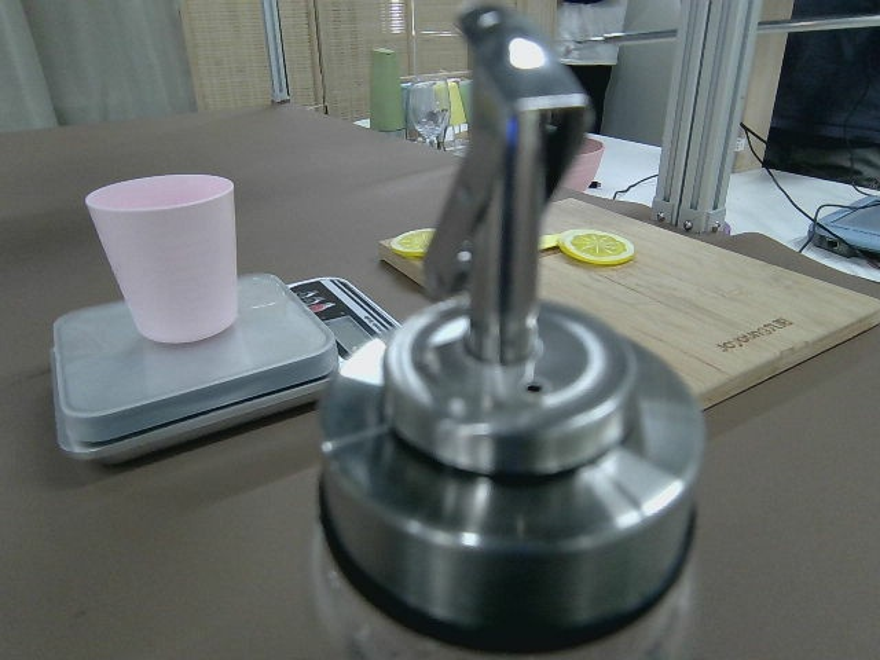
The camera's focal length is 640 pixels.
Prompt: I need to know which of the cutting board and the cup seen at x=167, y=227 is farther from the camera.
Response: the cutting board

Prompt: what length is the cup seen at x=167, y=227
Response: 10.2 cm

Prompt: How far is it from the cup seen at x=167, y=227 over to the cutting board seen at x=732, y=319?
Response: 35.6 cm

